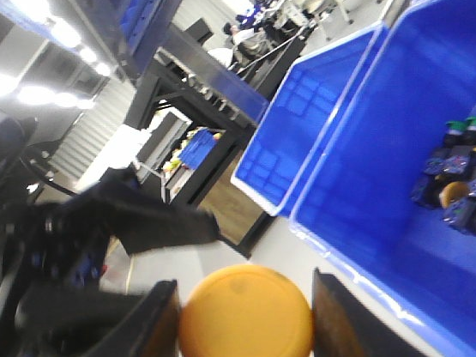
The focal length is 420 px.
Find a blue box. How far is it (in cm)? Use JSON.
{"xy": [319, 85], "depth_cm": 100.2}
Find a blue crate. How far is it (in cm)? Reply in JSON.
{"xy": [442, 68], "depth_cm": 58.4}
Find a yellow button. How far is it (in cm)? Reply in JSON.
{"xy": [246, 318], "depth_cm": 10.7}
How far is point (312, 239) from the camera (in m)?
0.487
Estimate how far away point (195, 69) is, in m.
1.054
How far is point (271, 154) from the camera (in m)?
1.002
